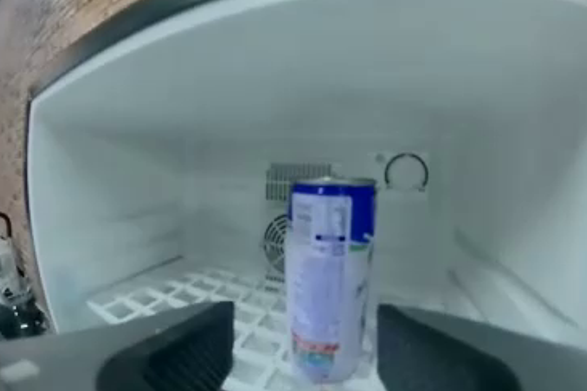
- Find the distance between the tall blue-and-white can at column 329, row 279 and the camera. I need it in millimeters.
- 121 millimeters, roughly.
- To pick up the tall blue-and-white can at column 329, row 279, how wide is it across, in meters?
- About 0.048 meters across.
